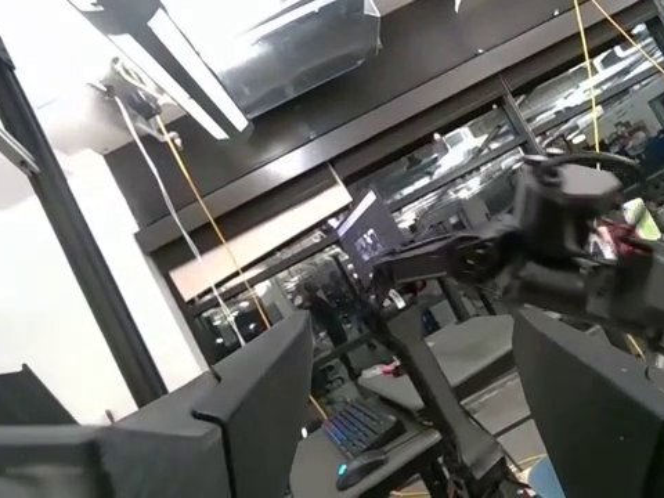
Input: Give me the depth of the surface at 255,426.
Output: 2.7 in
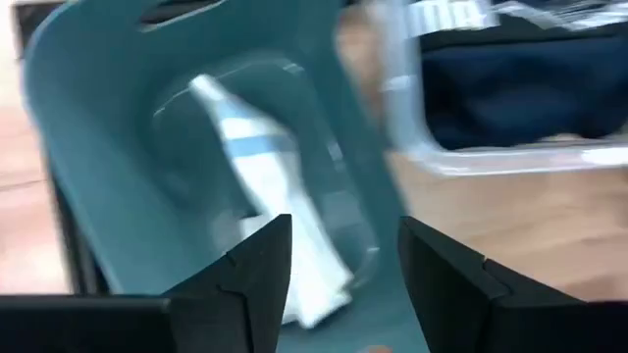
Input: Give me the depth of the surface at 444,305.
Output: 2.9 in
